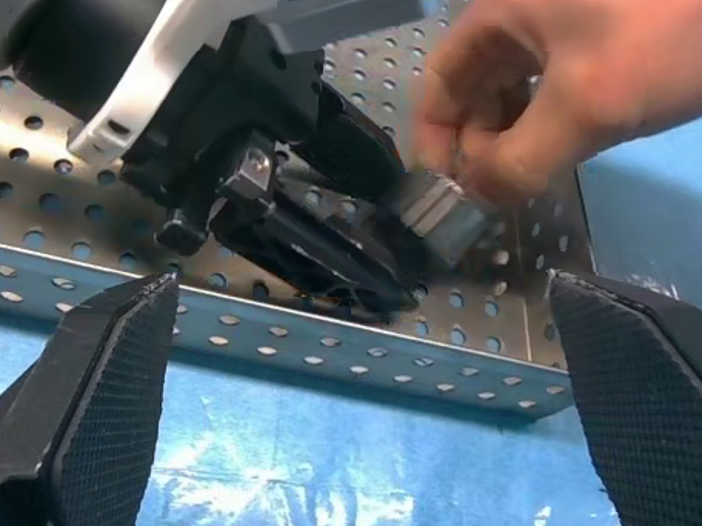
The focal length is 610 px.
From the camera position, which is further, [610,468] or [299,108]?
[299,108]

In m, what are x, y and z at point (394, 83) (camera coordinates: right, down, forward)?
(0.021, -0.087, 0.290)

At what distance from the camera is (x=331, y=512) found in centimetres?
19.6

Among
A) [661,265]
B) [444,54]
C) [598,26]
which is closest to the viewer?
[598,26]

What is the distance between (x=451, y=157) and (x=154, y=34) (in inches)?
5.01

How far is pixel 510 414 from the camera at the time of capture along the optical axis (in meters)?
0.233

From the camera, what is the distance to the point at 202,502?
183 mm

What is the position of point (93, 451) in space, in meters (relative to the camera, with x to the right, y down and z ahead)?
(-0.029, 0.021, 0.067)

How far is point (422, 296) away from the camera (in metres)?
0.228

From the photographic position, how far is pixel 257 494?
190mm

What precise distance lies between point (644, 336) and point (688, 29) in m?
0.126

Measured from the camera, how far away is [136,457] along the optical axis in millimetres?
83

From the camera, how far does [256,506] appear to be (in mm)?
189

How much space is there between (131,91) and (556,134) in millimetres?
122

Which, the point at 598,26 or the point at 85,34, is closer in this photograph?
the point at 85,34

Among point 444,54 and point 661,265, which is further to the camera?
point 661,265

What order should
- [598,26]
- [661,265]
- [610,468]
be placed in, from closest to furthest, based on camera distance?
[610,468]
[598,26]
[661,265]

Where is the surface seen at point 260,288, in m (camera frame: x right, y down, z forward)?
(-0.030, 0.008, 0.205)

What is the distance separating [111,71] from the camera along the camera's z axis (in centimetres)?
14.7

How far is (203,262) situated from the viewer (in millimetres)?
201

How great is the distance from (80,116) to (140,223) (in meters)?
0.051

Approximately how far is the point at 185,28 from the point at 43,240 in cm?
9.0

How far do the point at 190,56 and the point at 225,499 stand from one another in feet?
0.425
